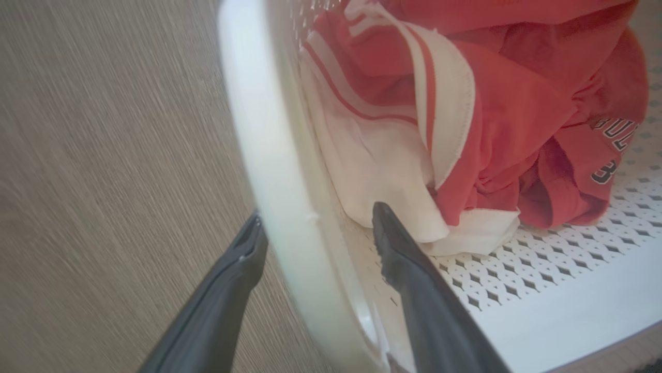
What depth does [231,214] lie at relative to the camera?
23.4 cm

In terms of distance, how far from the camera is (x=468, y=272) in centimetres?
16.1

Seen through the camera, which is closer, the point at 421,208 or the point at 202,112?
the point at 421,208

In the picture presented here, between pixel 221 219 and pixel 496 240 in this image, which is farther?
pixel 221 219

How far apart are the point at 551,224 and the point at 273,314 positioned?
0.258 meters

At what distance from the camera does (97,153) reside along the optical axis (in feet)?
0.667

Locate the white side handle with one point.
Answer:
(268, 156)

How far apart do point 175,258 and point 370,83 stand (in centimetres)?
22.8

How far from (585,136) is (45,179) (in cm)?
42.6

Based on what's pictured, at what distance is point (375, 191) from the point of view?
0.156 m

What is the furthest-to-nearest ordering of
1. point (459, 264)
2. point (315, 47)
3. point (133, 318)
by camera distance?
point (133, 318), point (459, 264), point (315, 47)

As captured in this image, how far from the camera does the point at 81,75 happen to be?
0.187m

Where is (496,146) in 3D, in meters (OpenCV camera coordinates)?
(0.100, -0.019, 0.150)

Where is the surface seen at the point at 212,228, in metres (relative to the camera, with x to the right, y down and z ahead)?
(-0.108, 0.047, 0.234)

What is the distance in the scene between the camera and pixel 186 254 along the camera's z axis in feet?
0.766

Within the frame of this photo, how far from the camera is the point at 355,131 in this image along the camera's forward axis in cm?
15.8

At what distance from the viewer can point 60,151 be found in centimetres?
19.8

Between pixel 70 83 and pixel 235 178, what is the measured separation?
14.3 centimetres
